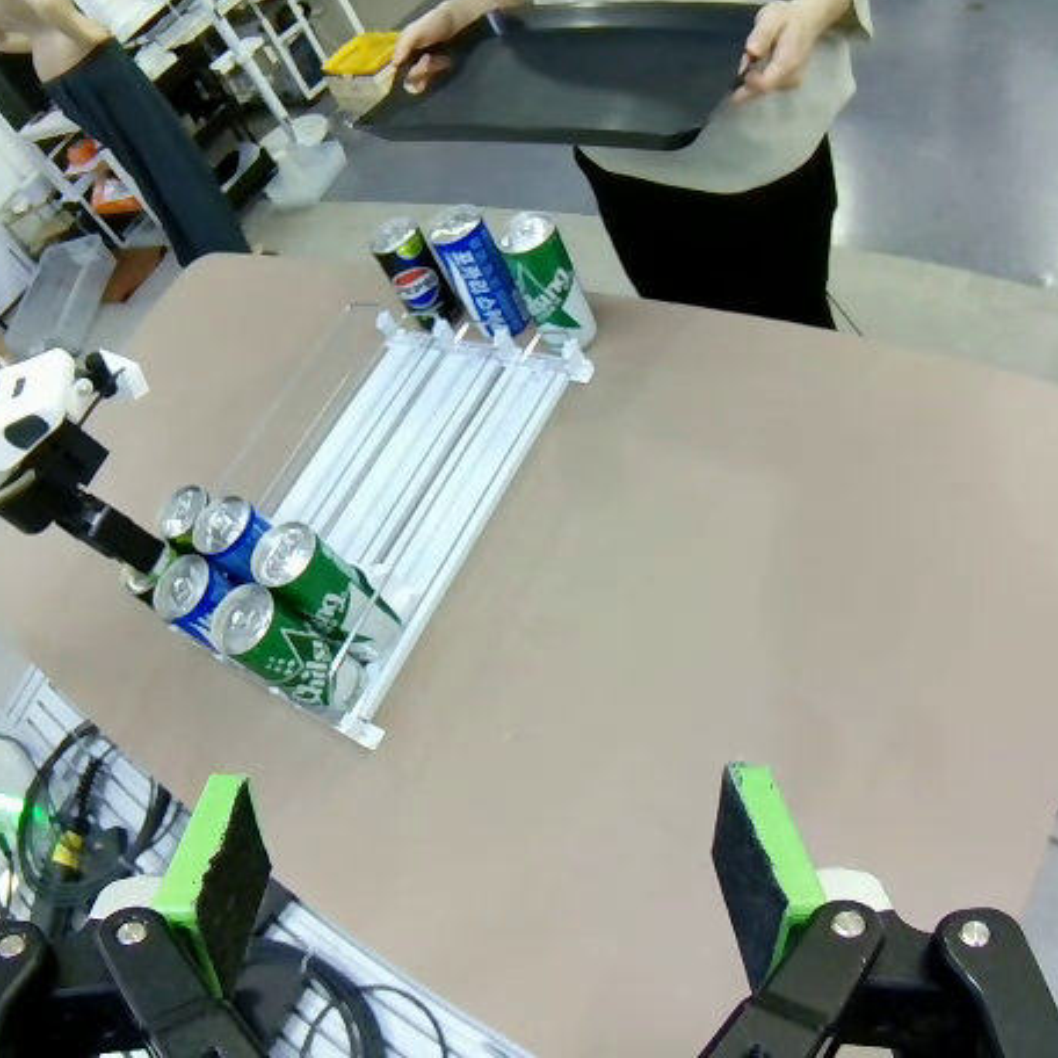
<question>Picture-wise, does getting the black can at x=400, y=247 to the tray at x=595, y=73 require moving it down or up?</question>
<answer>up</answer>
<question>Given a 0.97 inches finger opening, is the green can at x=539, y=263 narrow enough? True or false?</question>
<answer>false</answer>
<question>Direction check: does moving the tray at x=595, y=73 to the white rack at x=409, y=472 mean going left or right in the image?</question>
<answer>left</answer>
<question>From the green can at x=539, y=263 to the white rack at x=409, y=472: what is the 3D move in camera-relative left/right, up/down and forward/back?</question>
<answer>4.5 inches to the left / 6.7 inches down / 3.0 inches forward</answer>
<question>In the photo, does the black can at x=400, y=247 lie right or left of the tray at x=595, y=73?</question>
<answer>left</answer>
